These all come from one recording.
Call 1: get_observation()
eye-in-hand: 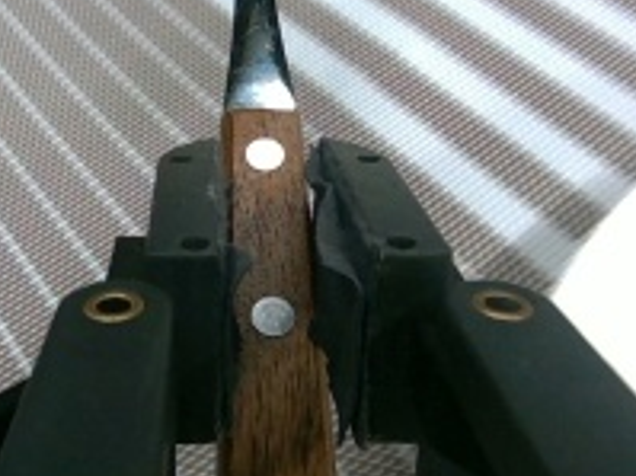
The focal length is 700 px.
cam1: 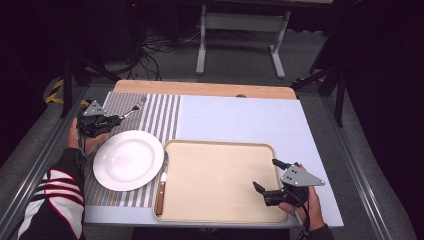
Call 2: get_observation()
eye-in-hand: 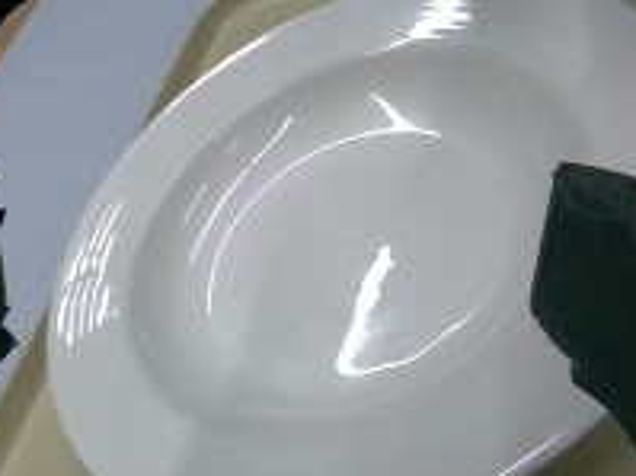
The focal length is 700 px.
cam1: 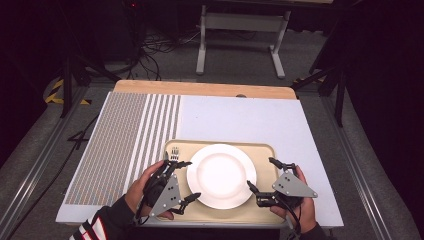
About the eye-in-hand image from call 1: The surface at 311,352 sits 9.3 centimeters from the camera.
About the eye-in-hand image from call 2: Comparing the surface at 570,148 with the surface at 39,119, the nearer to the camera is the surface at 570,148.
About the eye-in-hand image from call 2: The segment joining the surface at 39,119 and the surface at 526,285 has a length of 33.9 centimeters.
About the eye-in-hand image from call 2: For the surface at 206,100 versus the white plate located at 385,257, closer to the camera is the white plate located at 385,257.
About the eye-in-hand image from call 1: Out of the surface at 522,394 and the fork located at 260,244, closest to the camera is the surface at 522,394.
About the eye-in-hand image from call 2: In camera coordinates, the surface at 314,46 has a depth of 27.9 centimeters.
